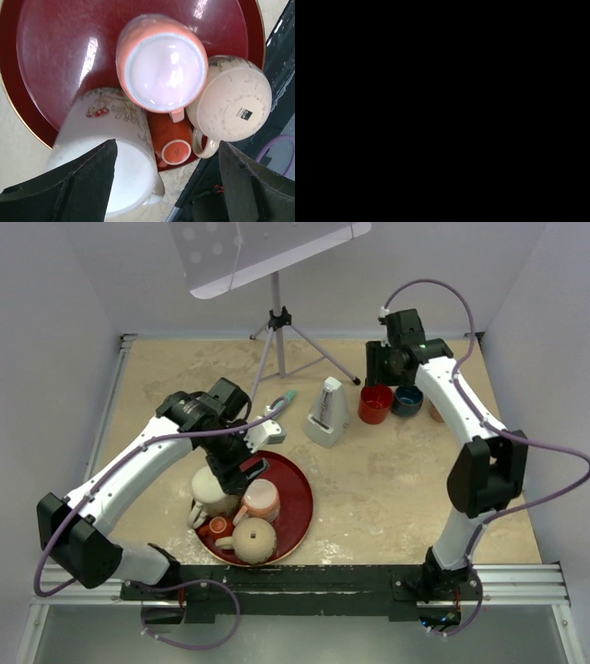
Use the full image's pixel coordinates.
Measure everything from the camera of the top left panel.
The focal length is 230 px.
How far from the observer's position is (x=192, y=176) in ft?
1.238

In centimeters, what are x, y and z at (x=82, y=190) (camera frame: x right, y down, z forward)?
(-2.6, 3.3, 9.7)

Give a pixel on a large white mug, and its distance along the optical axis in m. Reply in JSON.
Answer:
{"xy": [112, 115], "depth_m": 0.222}

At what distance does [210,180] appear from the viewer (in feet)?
1.239

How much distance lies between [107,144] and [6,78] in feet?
0.588

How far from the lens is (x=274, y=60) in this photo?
295 mm

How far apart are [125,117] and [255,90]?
134mm

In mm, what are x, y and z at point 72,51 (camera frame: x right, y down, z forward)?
(-84, -67, 267)

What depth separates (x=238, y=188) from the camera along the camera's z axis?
94 millimetres

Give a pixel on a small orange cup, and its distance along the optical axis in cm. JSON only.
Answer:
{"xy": [174, 142], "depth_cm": 27.2}

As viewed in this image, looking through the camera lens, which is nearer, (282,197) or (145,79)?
(282,197)

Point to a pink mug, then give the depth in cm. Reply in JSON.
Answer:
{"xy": [162, 64], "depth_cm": 18.9}

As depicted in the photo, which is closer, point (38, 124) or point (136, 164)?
point (136, 164)

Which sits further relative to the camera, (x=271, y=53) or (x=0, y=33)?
(x=271, y=53)

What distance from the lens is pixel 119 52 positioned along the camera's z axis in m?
0.194

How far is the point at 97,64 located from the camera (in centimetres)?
27.6

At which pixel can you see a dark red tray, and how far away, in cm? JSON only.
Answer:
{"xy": [59, 42], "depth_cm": 26.1}

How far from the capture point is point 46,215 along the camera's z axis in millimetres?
72

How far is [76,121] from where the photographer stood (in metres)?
0.221

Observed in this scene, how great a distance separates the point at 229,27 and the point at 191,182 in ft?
0.842

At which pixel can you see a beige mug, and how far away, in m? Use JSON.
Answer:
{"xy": [231, 103], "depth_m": 0.216}

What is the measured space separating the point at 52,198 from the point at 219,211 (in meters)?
0.328
